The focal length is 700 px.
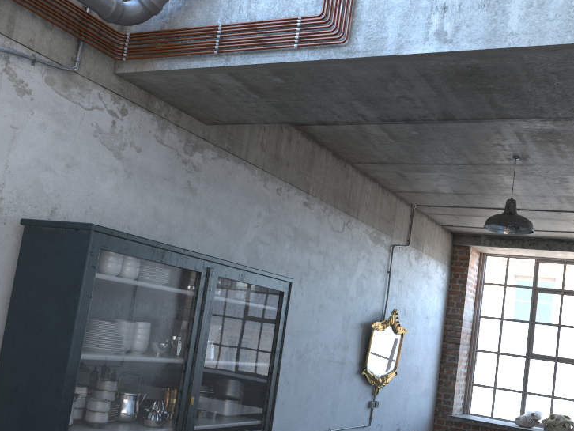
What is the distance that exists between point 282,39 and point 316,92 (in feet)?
1.78

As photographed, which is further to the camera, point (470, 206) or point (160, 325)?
point (470, 206)

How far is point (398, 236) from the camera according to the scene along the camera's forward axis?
31.9 feet

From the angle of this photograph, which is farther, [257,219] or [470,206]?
[470,206]

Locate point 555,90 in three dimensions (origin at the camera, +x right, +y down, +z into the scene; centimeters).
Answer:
(155, -72, 401)

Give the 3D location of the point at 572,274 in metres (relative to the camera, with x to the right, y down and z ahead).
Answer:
(4.88, 1.01, 11.72)

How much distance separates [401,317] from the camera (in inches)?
393

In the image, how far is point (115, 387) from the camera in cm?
423

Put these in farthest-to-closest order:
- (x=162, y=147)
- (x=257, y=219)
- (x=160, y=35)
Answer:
(x=257, y=219)
(x=162, y=147)
(x=160, y=35)

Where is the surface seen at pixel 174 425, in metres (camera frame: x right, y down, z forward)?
(-0.76, 1.42, 4.72)

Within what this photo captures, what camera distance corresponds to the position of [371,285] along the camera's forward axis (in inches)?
353

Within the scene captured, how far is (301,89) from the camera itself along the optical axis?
15.3 feet

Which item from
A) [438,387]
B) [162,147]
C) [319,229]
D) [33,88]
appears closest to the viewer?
[33,88]

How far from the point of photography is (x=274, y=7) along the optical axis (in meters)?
4.35

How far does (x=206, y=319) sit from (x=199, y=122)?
66.6 inches

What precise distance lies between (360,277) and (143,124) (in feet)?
14.0

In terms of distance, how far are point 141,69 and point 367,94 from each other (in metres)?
1.52

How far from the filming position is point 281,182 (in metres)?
6.91

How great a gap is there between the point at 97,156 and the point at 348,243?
4096mm

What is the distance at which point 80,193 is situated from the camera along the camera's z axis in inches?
185

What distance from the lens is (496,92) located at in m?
4.17

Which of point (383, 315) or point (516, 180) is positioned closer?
point (516, 180)

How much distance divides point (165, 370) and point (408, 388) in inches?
257
